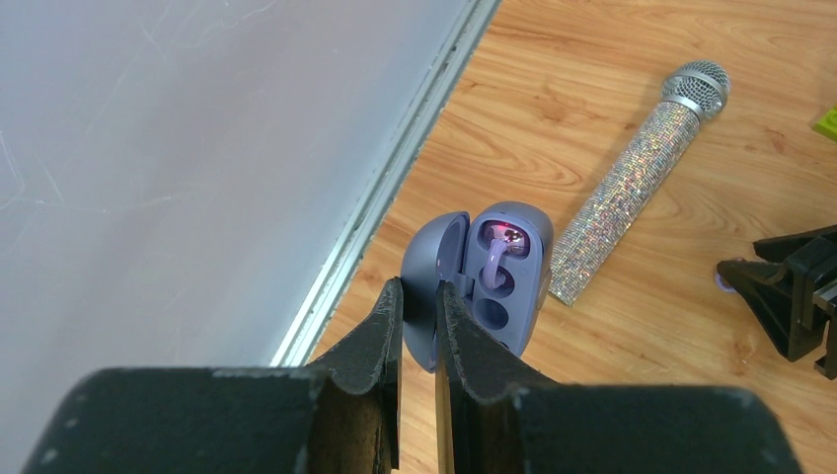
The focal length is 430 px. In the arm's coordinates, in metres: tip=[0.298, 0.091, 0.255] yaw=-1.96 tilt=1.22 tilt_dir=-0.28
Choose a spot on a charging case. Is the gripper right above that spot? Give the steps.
Charging case: at (445, 256)
Going straight down, the gripper lands at: (501, 344)
Offset right in the image ≈ 0.011 m (as if seen from straight overhead; perspective puts the point's pixel left of the landing spot)
Offset up in the image ≈ 0.009 m
Image right, in the arm's axes = (cos(yaw), sin(yaw)) = (cos(-1.96), sin(-1.96)) = (-0.379, -0.925)
Image up, in the arm's axes = (-sin(yaw), cos(yaw)) = (0.925, -0.379)
Move = offset right × image right + offset up × image up = 0.011 × (-0.379, -0.925) + 0.009 × (0.925, -0.379) = (0.004, -0.014) m
Target = tip + move = (0.298, 0.091) + (0.004, -0.014) = (0.302, 0.077) m
Length of the move = √(0.004² + (-0.014)²) = 0.015 m
Lined up (within 0.02 m)? 0.015 < 0.02, so yes
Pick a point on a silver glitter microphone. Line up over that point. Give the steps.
Silver glitter microphone: at (696, 88)
Going straight down, the gripper lands at: (501, 344)
Offset right in the image ≈ 0.169 m
Offset up in the image ≈ 0.192 m
Image right, in the arm's axes = (cos(yaw), sin(yaw)) = (cos(-1.96), sin(-1.96)) = (-0.379, -0.925)
Image up, in the arm's axes = (-sin(yaw), cos(yaw)) = (0.925, -0.379)
Move = offset right × image right + offset up × image up = 0.169 × (-0.379, -0.925) + 0.192 × (0.925, -0.379) = (0.114, -0.229) m
Target = tip + move = (0.298, 0.091) + (0.114, -0.229) = (0.412, -0.138) m
Length of the move = √(0.114² + (-0.229)²) = 0.256 m
Lined up before moving (within 0.02 m)? 0.256 ≥ 0.02, so no
